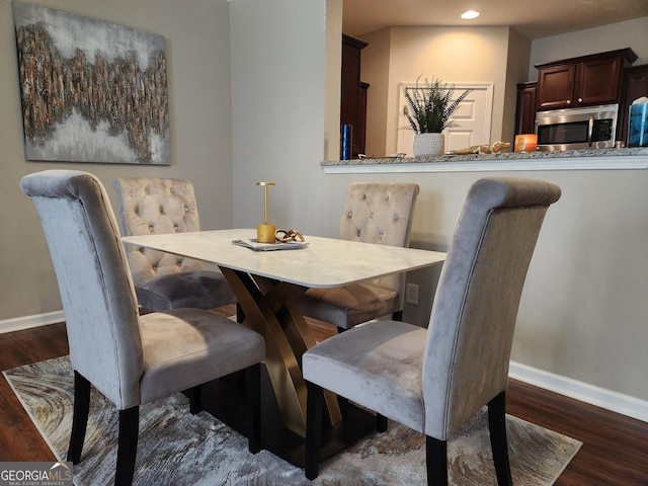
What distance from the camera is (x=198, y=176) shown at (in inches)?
140

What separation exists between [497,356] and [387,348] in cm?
30

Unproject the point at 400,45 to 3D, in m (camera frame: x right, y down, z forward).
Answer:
(0.88, -2.29, 4.86)

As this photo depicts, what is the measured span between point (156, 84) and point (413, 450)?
2.99m

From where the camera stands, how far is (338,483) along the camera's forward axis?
4.40 feet

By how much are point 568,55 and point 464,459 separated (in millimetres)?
5159

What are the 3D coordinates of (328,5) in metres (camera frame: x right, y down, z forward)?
(0.03, -1.59, 2.81)

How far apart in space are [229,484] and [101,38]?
114 inches

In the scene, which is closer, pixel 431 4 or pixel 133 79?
pixel 133 79

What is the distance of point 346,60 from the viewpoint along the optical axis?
372 cm

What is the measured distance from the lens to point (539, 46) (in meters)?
5.15

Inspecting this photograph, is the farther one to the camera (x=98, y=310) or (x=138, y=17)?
(x=138, y=17)

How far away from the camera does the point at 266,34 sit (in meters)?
3.28

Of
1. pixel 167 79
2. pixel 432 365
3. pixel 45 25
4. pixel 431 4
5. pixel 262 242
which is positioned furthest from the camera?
pixel 431 4

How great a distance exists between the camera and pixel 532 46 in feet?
17.0

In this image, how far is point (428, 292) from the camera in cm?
243

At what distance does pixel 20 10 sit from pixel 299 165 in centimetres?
192

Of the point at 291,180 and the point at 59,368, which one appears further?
the point at 291,180

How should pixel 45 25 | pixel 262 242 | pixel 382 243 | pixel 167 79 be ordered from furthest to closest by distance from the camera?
pixel 167 79, pixel 45 25, pixel 382 243, pixel 262 242

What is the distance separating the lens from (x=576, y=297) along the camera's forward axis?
1.89 metres

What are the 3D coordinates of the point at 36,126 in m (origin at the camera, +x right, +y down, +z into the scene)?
(-1.79, -0.73, 2.62)

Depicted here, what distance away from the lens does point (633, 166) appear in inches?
66.2

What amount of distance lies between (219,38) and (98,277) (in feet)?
10.2
